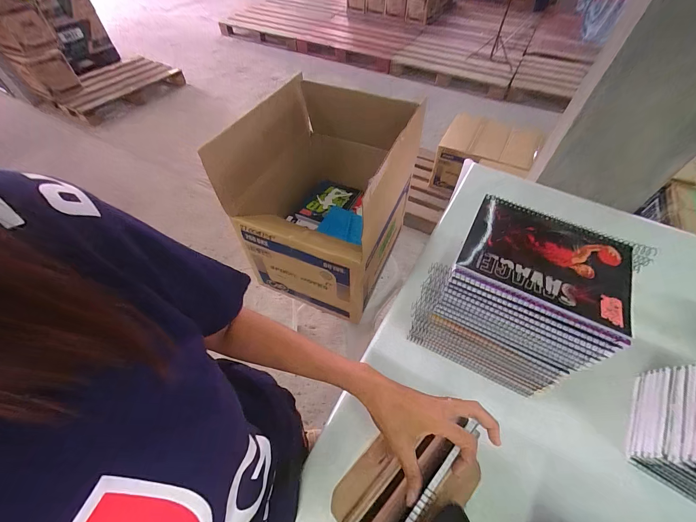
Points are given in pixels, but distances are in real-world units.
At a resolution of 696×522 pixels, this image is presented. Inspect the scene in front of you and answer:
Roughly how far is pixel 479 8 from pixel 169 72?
211.2 centimetres

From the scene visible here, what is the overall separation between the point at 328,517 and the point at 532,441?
0.324m

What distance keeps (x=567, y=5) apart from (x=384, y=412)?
9.270ft

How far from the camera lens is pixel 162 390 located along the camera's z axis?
20.1 cm

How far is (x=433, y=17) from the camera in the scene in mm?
2172

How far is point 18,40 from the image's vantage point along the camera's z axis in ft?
5.105

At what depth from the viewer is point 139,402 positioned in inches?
7.34

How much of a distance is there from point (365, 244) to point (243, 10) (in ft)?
8.000

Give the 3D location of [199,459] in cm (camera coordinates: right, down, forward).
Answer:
(-10.9, 14.6, 21.9)

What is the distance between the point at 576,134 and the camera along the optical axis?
0.744 m

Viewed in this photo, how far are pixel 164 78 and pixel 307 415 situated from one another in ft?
7.848

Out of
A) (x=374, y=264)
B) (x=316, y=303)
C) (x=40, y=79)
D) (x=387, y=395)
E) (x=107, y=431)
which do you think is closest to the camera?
(x=107, y=431)

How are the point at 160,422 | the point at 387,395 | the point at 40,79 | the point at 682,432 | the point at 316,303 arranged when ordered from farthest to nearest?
the point at 40,79
the point at 316,303
the point at 682,432
the point at 387,395
the point at 160,422

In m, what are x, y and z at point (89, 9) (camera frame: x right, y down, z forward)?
(-1.645, -1.597, 1.890)

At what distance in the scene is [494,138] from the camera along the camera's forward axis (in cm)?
146.0

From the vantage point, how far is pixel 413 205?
68.06 inches

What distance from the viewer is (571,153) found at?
2.540ft

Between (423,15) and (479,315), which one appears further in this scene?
(423,15)

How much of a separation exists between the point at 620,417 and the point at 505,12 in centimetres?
240.3

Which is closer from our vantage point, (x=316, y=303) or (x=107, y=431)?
(x=107, y=431)

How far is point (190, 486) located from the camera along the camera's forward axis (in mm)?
211

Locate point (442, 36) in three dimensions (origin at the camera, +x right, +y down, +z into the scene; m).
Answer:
(0.625, -1.487, 1.966)

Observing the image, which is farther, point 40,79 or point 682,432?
point 40,79
